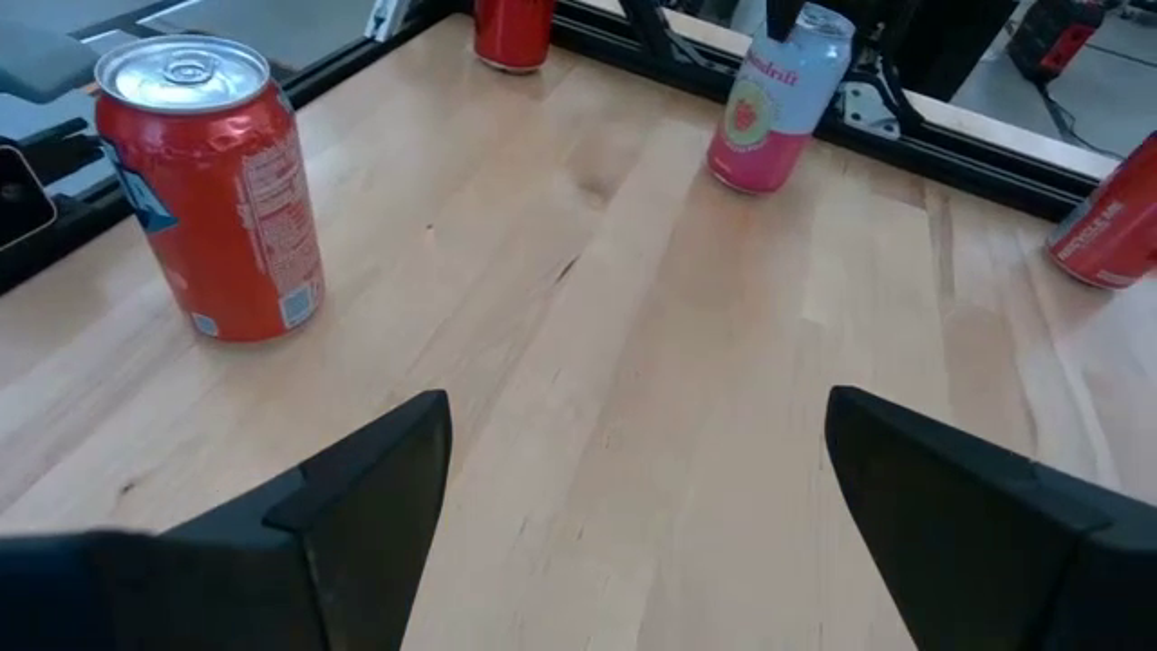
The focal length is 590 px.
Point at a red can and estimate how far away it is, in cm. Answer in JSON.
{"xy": [499, 37], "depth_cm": 47.8}
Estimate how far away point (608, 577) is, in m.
0.237
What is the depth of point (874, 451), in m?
0.090
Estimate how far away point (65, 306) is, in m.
0.271
